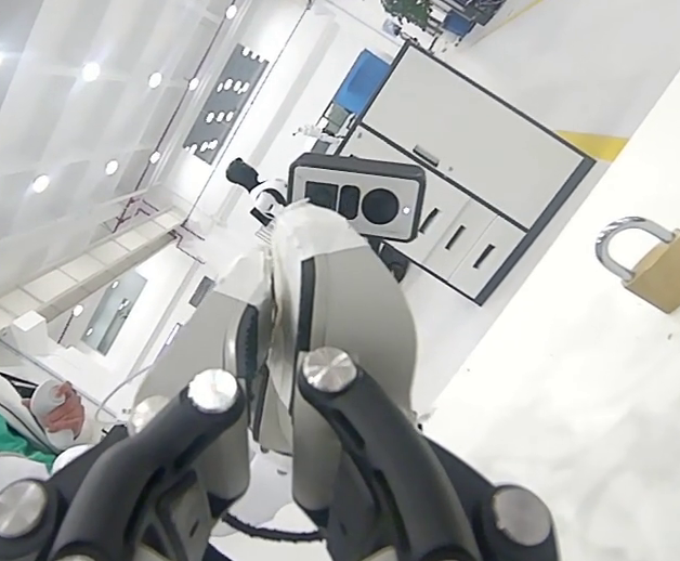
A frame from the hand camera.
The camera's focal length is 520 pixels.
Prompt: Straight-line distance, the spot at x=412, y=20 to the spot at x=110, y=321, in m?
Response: 5.120 m or so.

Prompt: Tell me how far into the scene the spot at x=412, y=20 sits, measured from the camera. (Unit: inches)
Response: 239.6 in, roughly.

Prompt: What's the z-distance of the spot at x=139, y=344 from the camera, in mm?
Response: 6122 mm.

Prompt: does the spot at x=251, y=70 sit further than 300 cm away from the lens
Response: Yes.

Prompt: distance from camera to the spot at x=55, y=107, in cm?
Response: Estimated at 434.0 cm.

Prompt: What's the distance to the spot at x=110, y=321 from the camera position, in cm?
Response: Roughly 608.8 cm from the viewpoint.

